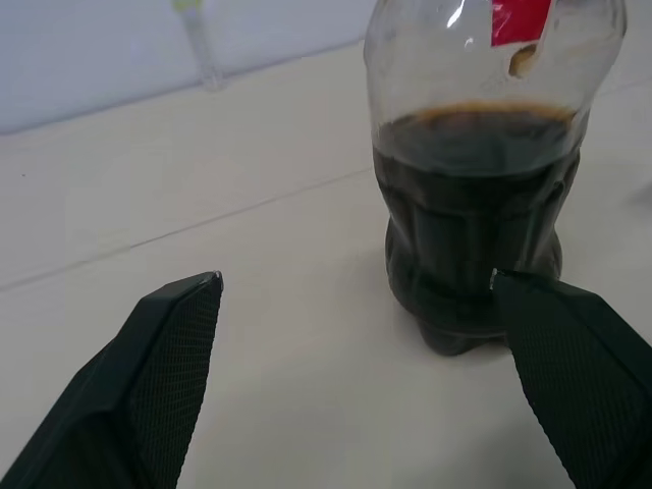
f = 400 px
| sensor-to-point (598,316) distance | 7 cm |
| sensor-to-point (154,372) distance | 6 cm |
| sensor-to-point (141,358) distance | 6 cm |
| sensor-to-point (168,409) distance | 7 cm |
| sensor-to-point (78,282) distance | 26 cm |
